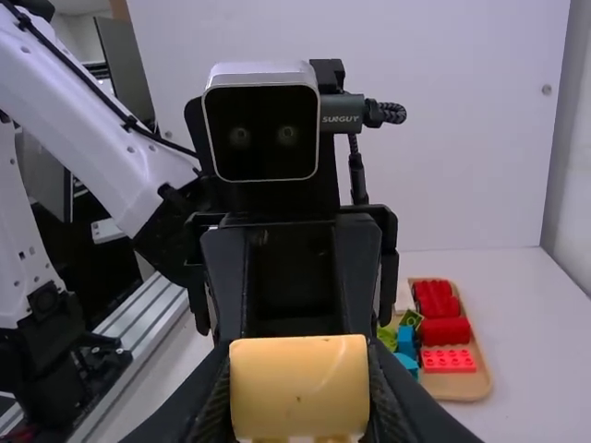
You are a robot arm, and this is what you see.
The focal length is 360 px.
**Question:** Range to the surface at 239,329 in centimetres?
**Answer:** 11.3

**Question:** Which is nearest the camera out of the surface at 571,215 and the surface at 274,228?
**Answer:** surface at 274,228

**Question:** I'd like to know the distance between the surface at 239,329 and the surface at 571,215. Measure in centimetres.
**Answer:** 75.5

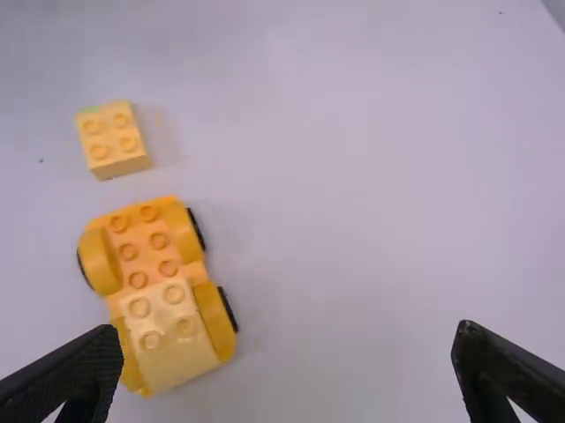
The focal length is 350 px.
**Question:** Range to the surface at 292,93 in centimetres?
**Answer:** 25.0

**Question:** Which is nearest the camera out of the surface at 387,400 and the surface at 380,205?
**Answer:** surface at 387,400

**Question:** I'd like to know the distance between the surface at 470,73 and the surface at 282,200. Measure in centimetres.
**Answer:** 19.6

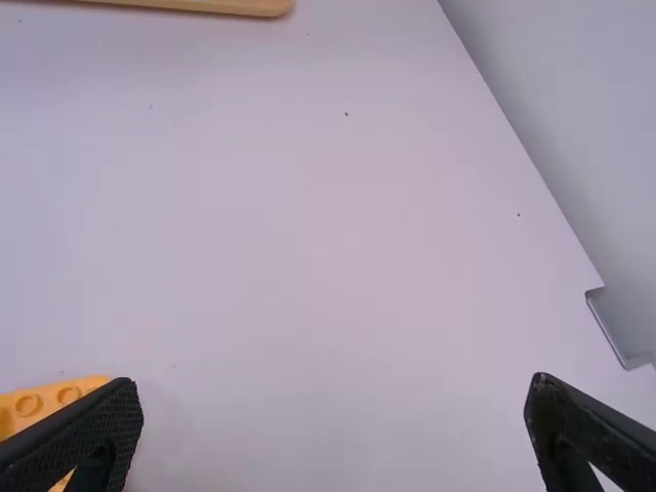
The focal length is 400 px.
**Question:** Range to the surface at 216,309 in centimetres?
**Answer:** 24.2

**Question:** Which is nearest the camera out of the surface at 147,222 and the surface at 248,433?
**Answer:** surface at 248,433

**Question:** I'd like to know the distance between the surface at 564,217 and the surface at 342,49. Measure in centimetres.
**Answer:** 26.4

